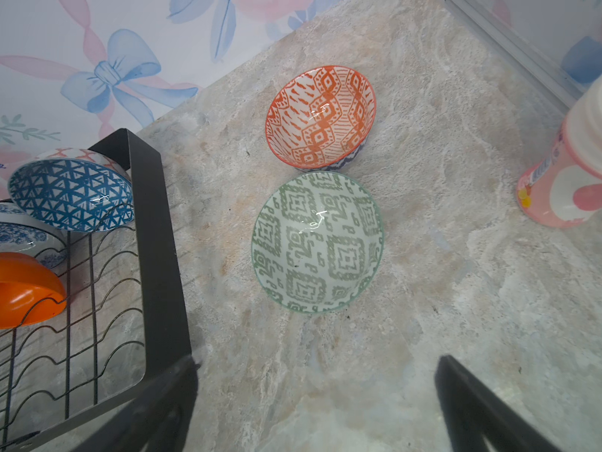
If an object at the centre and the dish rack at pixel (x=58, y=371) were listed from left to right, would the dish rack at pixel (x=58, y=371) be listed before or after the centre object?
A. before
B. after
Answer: A. before
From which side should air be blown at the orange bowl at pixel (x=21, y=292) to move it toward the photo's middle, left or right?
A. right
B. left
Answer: B. left
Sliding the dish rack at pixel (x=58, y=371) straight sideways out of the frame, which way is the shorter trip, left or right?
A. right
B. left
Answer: B. left
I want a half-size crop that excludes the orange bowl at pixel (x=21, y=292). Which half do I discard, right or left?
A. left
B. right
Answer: A. left
